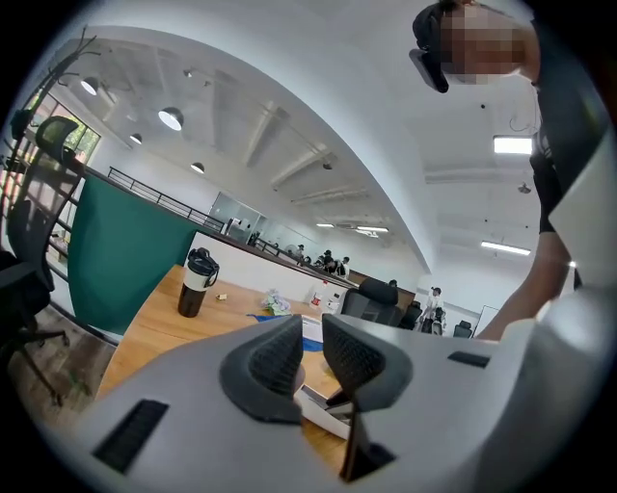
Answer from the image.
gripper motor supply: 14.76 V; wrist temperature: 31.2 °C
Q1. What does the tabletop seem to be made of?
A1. It seems to be made of wood.

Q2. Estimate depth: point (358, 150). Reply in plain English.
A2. In this image, the depth of point (358, 150) is roughly 1219 mm.

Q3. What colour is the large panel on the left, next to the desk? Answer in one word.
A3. Green

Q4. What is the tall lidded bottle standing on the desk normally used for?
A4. It is normally used for carrying and drinking beverages.

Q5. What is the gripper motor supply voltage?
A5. 14.76 V

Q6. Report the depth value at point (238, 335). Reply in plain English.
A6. Seen from the camera, point (238, 335) lies at a depth of 73 mm.

